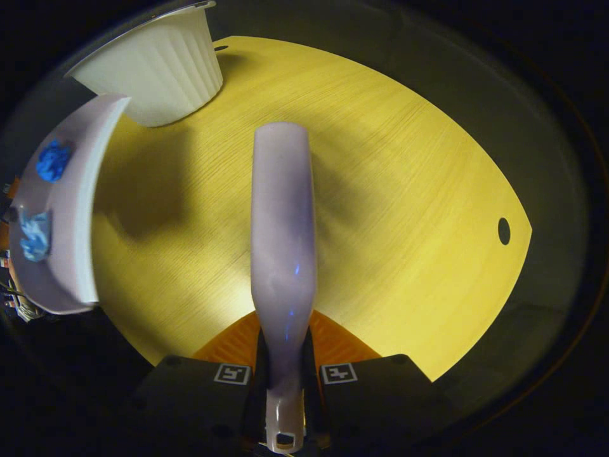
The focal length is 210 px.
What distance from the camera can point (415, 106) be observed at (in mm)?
206

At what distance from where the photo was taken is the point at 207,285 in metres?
0.173

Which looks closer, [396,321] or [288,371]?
[288,371]

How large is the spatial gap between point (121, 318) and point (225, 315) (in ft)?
0.550

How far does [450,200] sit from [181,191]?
0.989ft

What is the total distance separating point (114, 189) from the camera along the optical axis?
172 mm

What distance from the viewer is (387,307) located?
0.575 feet

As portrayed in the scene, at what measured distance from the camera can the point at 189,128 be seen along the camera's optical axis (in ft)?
0.610

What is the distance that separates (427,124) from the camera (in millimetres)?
203

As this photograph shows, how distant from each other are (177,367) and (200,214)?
16.1 cm

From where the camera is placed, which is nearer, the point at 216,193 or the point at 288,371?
the point at 288,371

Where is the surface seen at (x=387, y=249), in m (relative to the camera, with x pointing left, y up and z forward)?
(-0.081, -0.022, 0.183)

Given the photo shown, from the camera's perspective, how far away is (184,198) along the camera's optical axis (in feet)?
0.589

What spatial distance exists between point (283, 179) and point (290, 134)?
1.35 inches

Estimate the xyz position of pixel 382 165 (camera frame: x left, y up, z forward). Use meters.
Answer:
(-0.084, 0.074, 0.194)

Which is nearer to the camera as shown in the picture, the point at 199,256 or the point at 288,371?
the point at 288,371

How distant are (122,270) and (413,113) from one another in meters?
0.445

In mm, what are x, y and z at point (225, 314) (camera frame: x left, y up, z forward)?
(75, -96, 171)

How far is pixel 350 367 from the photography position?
65 mm

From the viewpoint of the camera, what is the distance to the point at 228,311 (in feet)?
0.562

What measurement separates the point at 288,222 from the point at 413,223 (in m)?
0.151
